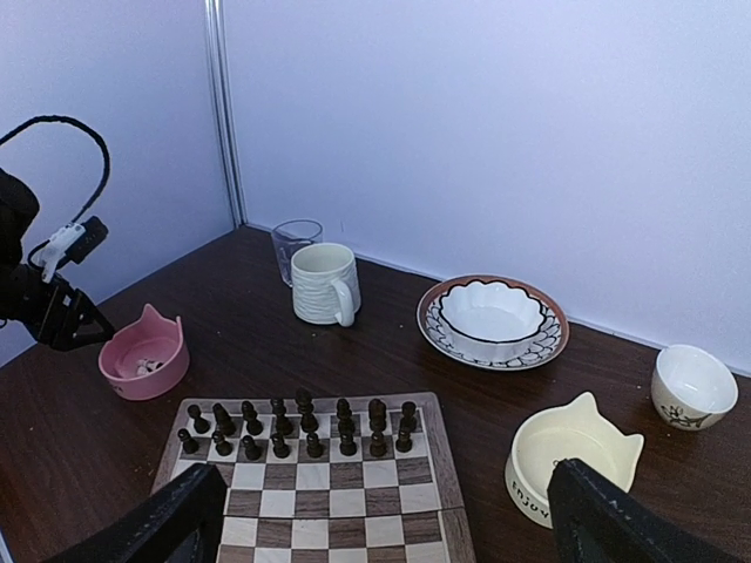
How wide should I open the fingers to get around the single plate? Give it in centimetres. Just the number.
20.5

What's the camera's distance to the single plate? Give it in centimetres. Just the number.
47.1

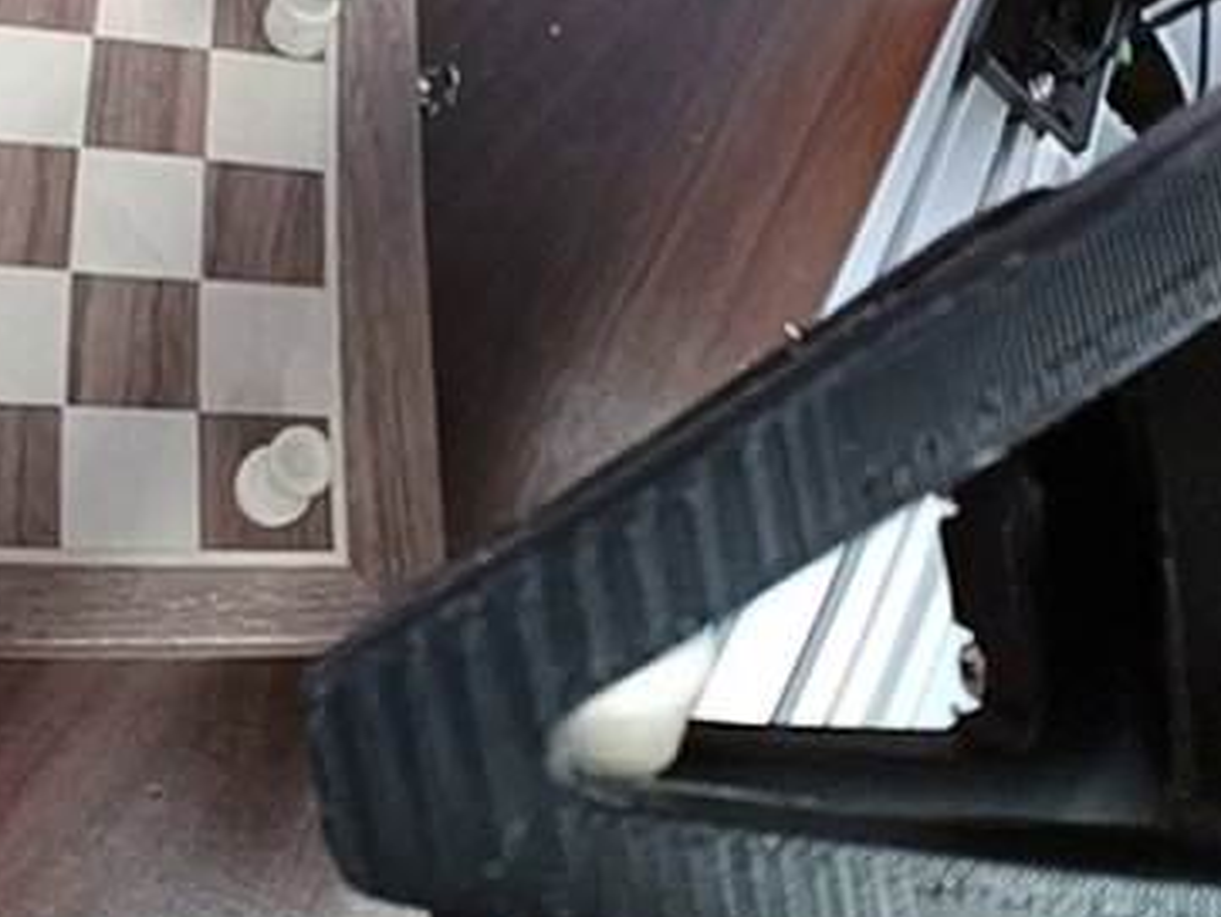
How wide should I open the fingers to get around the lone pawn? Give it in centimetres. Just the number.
1.7

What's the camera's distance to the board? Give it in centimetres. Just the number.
21.7

